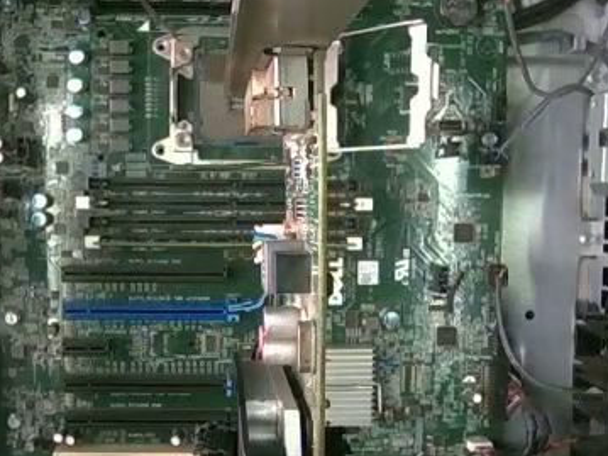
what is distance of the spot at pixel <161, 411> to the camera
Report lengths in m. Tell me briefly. The estimated depth of the spot at pixel <161, 411> from the camera is 0.364 meters.
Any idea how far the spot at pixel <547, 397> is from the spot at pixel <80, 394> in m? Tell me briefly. The distance from the spot at pixel <547, 397> to the spot at pixel <80, 394> is 0.266 meters.
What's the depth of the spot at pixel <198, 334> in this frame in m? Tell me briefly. The spot at pixel <198, 334> is at a depth of 0.366 meters.
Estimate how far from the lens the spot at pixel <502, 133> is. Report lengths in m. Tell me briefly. In this image, the depth of the spot at pixel <502, 133> is roughly 0.384 meters.
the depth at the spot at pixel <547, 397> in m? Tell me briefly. In camera coordinates, the spot at pixel <547, 397> has a depth of 0.394 meters.
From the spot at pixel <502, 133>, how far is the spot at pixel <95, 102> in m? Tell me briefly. distance from the spot at pixel <502, 133> to the spot at pixel <95, 102> is roughly 0.224 meters
